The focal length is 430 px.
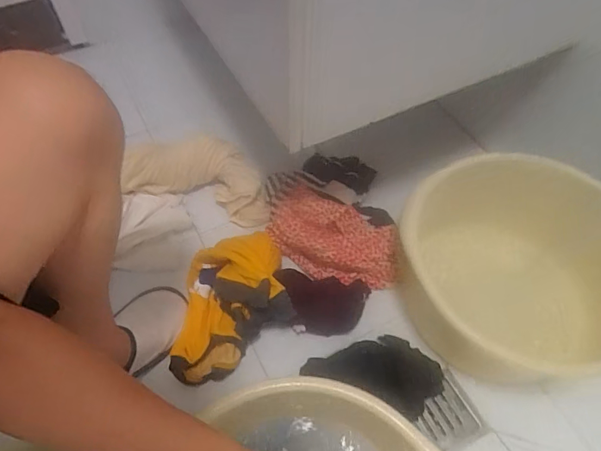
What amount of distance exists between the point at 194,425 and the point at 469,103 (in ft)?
2.921

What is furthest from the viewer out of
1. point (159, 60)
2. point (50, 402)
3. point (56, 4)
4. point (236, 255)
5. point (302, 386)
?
point (159, 60)

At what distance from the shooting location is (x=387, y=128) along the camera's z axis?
111.5 cm

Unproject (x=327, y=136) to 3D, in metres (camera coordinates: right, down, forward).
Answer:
(0.068, -0.227, 1.096)

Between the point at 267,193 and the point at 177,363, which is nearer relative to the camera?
the point at 177,363

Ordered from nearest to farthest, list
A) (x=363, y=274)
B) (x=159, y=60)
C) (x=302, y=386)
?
(x=302, y=386)
(x=363, y=274)
(x=159, y=60)

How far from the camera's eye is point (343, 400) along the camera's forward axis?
482 millimetres

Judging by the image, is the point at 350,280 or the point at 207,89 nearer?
the point at 350,280

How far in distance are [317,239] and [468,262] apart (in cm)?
26.2

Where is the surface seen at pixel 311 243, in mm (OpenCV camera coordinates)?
(18, 30, 714)

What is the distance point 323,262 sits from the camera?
2.418ft

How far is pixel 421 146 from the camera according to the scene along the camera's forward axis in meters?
1.144

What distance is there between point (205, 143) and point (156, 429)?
1.956 feet

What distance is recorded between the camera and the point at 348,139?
1147mm

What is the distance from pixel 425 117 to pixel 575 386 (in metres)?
0.642

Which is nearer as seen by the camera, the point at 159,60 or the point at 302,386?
the point at 302,386

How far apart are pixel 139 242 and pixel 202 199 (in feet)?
0.523

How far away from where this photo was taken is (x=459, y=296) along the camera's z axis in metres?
0.745

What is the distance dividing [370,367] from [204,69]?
846 millimetres

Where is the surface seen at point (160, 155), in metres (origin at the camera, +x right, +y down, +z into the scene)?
(-0.245, -0.122, 0.745)

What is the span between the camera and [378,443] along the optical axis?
50.1cm

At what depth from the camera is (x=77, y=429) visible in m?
0.299

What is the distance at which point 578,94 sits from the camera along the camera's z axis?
86.8 cm
